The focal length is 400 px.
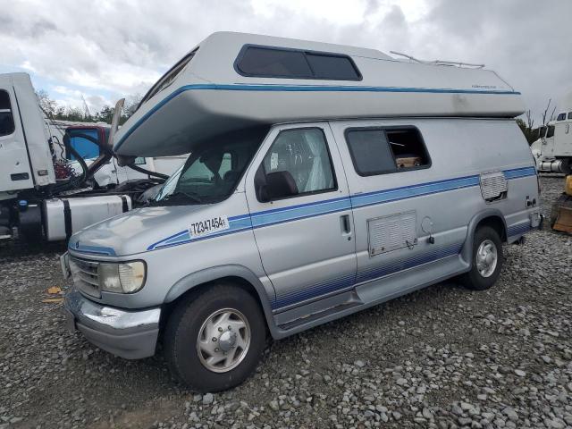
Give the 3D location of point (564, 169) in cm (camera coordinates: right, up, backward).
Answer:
(1225, 199, -1753)

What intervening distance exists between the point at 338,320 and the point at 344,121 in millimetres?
2072

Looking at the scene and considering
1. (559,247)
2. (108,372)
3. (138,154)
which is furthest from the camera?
(559,247)

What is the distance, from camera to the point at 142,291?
2795 millimetres

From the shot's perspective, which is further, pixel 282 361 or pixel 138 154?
pixel 138 154

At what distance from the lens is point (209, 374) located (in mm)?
3029

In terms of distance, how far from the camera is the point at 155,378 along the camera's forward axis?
340 cm

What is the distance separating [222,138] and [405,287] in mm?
2404

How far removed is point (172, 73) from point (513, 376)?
13.6ft

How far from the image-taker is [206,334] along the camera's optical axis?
3029mm

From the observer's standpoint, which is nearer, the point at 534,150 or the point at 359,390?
the point at 359,390

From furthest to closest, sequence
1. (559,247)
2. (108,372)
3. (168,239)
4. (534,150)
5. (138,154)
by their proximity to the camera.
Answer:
(534,150) > (559,247) > (138,154) > (108,372) > (168,239)

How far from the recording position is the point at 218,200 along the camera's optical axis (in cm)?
316

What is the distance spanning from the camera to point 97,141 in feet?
30.3

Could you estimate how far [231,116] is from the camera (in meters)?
3.22

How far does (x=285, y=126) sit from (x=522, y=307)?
3.32m

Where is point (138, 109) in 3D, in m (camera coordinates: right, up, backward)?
(-1.55, 1.11, -4.20)

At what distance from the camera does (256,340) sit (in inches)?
127

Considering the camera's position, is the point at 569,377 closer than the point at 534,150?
Yes

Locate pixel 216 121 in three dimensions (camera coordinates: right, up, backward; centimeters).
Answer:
(-60, 80, -343)

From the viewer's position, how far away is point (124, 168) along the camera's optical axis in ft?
35.3

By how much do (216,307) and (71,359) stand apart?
1.85 meters

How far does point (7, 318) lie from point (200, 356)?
3422mm
